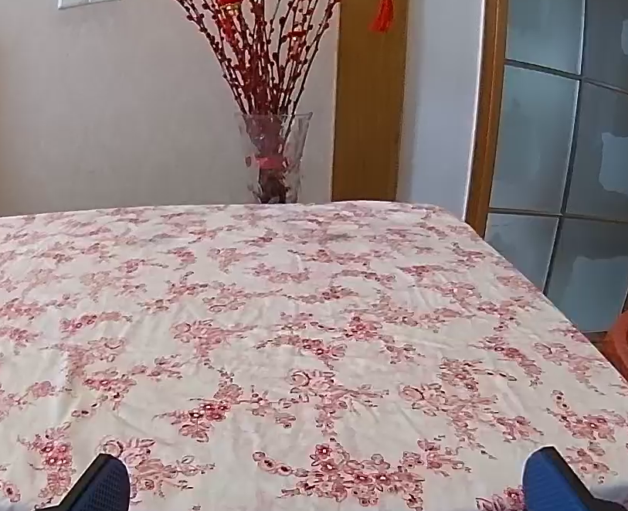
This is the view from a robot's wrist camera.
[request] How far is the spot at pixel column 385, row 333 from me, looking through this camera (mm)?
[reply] about 387mm
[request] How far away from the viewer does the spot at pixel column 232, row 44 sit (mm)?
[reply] about 698mm
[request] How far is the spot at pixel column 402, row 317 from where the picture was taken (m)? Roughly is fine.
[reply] about 0.41m
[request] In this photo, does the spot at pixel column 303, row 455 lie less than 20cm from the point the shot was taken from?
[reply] no
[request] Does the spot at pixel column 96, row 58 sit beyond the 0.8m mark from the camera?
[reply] yes
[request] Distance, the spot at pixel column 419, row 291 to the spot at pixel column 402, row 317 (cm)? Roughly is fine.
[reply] about 6cm
